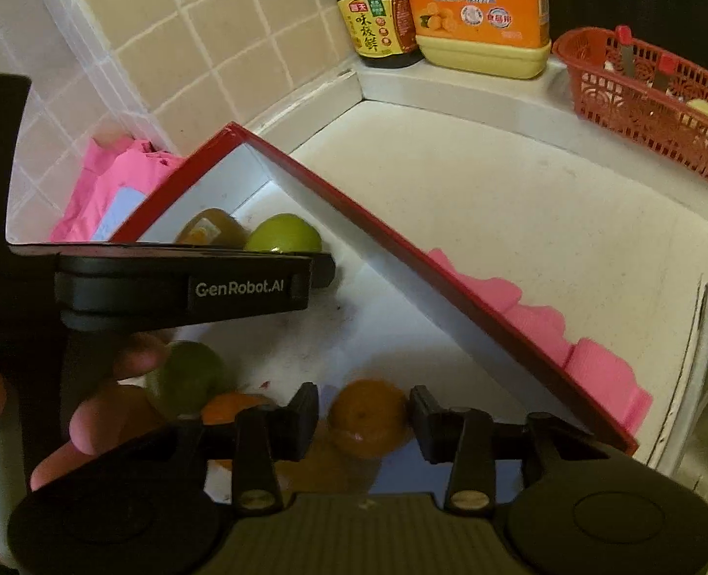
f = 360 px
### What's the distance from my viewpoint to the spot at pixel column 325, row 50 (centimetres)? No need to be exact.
It's roughly 37 cm from the lens.

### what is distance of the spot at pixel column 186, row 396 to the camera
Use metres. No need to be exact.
0.17 m, roughly.

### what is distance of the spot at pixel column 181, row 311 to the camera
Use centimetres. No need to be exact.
I'd estimate 9 cm.

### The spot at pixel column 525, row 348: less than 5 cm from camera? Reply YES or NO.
NO

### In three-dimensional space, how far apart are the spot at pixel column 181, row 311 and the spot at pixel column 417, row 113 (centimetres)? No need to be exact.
About 37 cm.

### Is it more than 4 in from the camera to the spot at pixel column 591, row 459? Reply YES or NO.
NO

